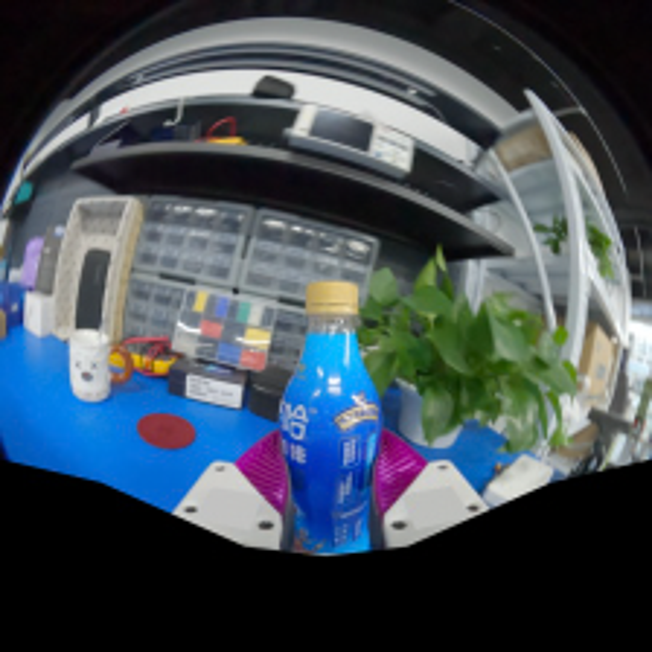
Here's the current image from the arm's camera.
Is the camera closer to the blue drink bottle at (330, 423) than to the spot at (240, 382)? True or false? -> true
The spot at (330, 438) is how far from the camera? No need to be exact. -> Maybe 9 cm.
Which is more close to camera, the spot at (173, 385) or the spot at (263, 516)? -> Pretty sure it's the spot at (263, 516).
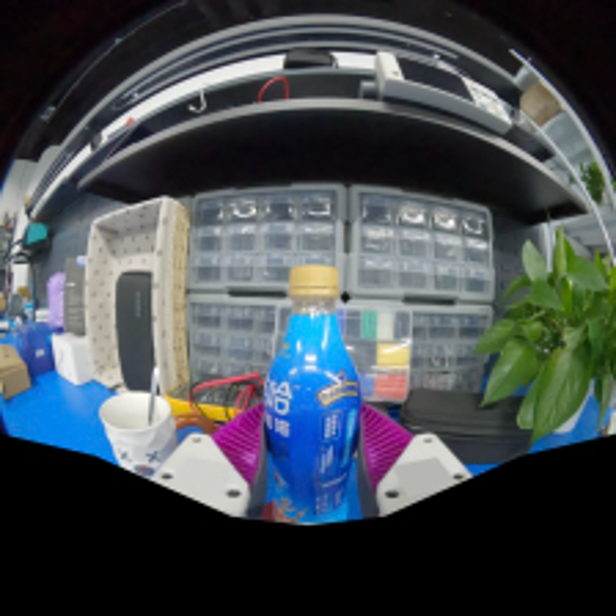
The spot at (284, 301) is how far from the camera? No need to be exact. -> Maybe 42 cm.
